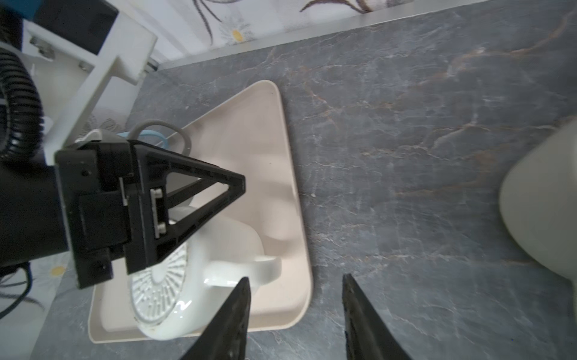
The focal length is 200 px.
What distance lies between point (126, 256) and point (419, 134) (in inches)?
8.96

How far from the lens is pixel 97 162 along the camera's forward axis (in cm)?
9.7

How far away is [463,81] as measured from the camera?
0.583 ft

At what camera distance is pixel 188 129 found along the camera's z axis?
339mm

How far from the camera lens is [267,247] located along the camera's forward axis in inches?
8.54

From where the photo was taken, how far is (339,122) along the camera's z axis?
222 millimetres

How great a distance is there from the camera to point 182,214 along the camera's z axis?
0.155 meters

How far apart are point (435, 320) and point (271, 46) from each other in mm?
352

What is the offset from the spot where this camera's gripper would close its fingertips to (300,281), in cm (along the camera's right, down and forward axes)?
(0.6, 4.5, 9.7)

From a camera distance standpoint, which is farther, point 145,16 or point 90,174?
point 145,16

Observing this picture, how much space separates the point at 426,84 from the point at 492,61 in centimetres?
4.9

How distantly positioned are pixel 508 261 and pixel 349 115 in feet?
0.538

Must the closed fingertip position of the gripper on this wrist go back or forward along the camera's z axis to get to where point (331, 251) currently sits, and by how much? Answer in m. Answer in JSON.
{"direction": "forward", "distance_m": 0.095}

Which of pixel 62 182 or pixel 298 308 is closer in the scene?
pixel 62 182

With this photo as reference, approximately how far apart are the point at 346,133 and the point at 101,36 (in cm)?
19.4

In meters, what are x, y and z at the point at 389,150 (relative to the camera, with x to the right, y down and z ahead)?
(0.088, -0.020, 0.190)

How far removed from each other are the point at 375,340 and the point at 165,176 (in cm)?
12.6

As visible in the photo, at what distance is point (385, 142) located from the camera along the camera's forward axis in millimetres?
194

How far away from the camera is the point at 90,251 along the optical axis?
9.8 cm

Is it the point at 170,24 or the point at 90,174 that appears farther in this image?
the point at 170,24

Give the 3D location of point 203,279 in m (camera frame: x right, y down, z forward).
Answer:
(-0.066, 0.071, 0.145)

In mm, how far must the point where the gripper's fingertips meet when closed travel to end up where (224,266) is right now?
70

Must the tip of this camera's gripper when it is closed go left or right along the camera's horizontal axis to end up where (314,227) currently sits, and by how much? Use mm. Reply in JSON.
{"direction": "right", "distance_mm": 20}

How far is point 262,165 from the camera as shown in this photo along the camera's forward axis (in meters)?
0.250

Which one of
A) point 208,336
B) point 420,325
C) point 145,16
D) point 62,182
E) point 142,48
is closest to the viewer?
point 208,336

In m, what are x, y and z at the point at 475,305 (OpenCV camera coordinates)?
(0.121, 0.084, 0.138)

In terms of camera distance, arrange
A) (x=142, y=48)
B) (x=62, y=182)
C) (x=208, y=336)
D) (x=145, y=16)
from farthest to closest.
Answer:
(x=145, y=16) → (x=142, y=48) → (x=62, y=182) → (x=208, y=336)
